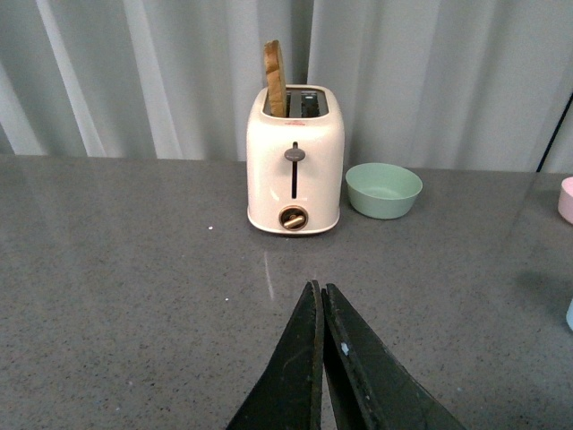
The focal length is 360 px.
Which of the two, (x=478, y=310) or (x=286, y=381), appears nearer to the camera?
(x=286, y=381)

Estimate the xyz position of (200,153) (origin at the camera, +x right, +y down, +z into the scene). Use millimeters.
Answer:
(-177, -137, 736)

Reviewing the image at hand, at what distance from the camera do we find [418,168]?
72.8cm

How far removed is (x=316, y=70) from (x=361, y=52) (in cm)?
8.3

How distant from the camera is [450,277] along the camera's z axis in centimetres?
45.2

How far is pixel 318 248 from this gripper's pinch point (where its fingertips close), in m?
0.400

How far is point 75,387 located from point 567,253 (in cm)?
61.7

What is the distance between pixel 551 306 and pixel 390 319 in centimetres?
19.4

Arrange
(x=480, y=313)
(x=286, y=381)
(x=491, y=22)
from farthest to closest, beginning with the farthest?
(x=491, y=22)
(x=480, y=313)
(x=286, y=381)

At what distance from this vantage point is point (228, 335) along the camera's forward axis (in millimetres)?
374

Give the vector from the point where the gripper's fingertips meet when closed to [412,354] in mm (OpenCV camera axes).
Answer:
(117, 113, 254)

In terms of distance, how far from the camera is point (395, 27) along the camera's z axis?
0.574 meters

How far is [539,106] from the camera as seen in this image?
637 mm

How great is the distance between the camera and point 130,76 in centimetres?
65.9

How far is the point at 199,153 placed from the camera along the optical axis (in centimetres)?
73.5

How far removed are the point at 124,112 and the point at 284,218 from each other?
0.440 m

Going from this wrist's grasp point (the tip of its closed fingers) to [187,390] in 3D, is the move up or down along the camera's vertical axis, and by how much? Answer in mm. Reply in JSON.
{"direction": "down", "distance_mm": 133}

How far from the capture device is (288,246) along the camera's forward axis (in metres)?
0.502

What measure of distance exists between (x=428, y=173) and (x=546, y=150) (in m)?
0.238

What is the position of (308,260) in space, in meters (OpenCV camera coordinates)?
(0.030, 0.054, 0.479)

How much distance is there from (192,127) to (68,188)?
25.1 cm

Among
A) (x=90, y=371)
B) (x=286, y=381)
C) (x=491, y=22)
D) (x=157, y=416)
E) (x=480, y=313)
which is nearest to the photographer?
(x=286, y=381)

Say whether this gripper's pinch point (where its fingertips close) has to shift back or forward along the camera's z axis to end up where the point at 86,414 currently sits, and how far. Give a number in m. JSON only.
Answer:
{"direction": "forward", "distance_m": 0.202}

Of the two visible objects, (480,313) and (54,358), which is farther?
(480,313)

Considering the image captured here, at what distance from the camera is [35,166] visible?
71.9 cm

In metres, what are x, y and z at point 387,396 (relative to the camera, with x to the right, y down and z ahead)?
(0.017, 0.030, 0.061)
